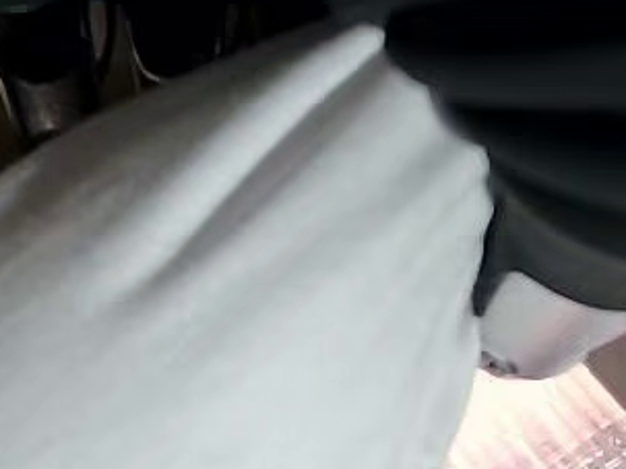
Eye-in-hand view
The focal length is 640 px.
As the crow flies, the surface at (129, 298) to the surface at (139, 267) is 0.5 centimetres.
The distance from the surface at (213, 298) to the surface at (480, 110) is 4.2 centimetres.
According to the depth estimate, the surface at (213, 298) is 9.5 centimetres from the camera.
